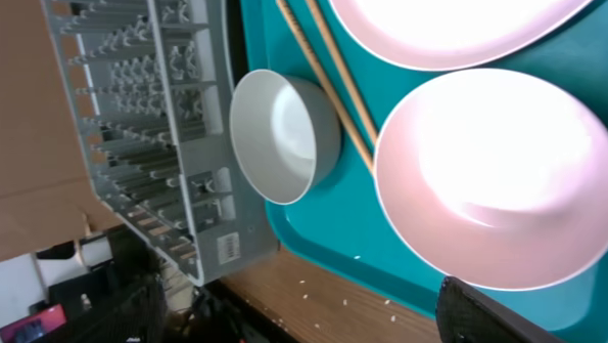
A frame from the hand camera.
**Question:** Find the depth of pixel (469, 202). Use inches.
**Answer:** 9in

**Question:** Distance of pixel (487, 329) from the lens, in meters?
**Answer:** 0.07m

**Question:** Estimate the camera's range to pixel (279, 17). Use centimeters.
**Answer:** 31cm

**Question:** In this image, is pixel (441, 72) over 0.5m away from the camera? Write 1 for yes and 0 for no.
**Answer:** 0

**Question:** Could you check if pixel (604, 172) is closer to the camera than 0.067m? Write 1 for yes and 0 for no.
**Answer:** 0

